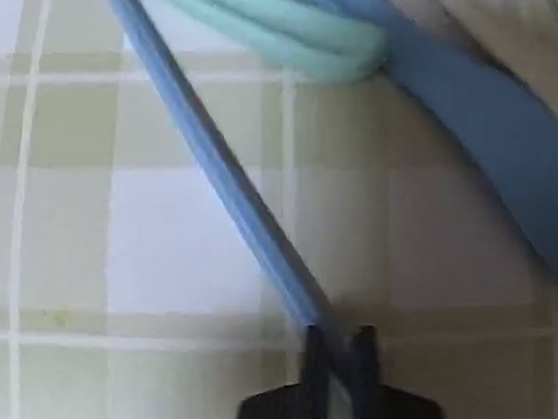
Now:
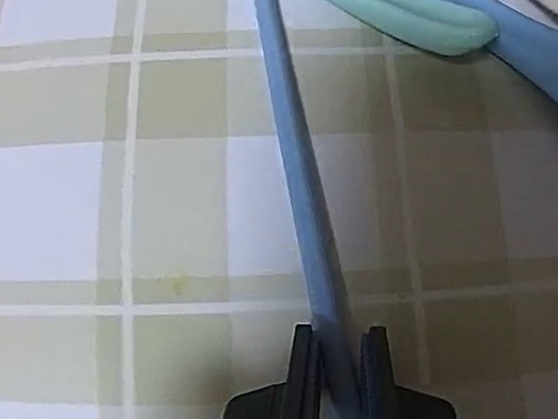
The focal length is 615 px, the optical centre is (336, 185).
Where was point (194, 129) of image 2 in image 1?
[83, 158]
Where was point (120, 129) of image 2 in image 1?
[14, 155]
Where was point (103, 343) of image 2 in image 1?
out of view
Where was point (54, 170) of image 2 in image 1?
out of view
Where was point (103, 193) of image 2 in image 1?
out of view
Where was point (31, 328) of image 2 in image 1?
out of view
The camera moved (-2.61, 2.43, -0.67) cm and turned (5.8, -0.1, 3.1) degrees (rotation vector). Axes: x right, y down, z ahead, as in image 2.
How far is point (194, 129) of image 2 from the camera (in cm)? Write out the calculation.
Match in image 1: (83, 158)
Lens distortion: too large to triangulate
Estimated depth ≈ 14.5 cm
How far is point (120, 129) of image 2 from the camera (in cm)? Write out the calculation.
Match in image 1: (14, 155)
Lens distortion: too large to triangulate
Estimated depth ≈ 14.3 cm
